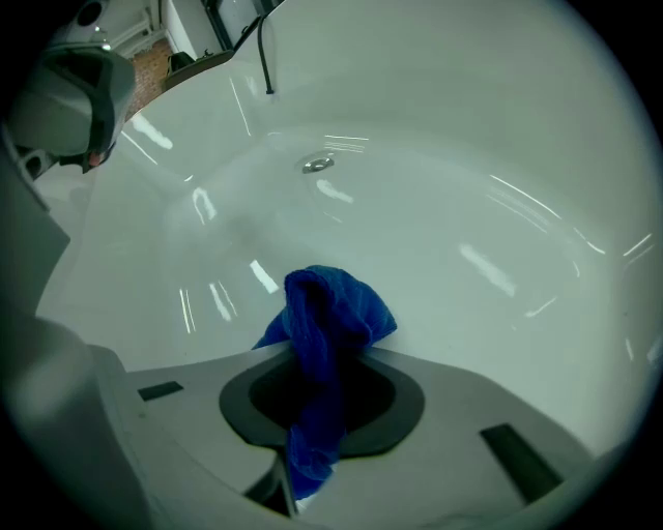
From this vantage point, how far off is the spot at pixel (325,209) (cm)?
approx. 20.4 centimetres
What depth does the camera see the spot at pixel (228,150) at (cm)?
approx. 45.6 centimetres
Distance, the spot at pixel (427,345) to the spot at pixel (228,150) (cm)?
approx. 76.3 centimetres
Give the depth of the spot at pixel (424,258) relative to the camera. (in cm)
approx. 13.7 centimetres
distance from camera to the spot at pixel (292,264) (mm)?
approx. 167 millimetres
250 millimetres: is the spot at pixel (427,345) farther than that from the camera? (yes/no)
no
